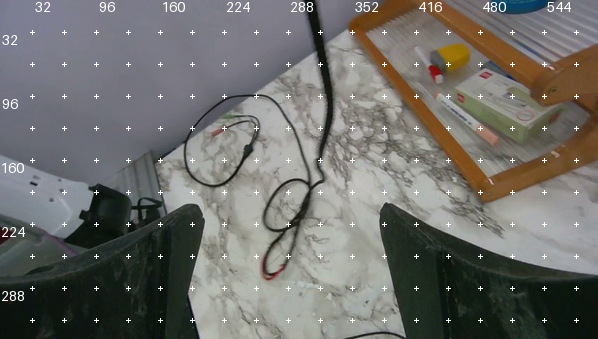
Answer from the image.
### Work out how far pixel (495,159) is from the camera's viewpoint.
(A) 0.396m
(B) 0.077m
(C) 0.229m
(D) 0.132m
A

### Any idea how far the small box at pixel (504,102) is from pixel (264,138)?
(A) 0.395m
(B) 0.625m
A

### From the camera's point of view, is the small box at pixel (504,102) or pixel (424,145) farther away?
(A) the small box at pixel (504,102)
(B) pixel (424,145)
B

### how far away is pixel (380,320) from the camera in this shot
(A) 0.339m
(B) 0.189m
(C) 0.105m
A

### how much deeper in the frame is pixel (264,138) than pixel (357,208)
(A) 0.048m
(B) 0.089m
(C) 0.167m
C

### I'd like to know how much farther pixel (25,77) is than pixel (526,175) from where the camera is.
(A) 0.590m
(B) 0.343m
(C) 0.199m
C

